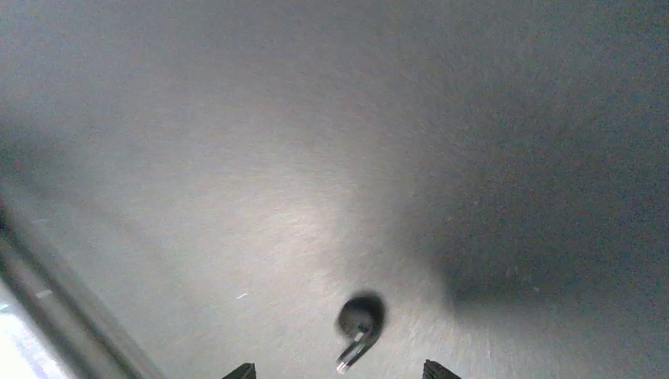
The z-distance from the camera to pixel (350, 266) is 5.6 inches.
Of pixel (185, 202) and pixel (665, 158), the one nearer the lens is pixel (665, 158).
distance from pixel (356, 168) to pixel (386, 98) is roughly 1.2 inches
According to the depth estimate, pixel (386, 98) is 5.2 inches from the camera.
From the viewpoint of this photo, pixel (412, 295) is 5.3 inches away.
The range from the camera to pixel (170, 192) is 7.0 inches.
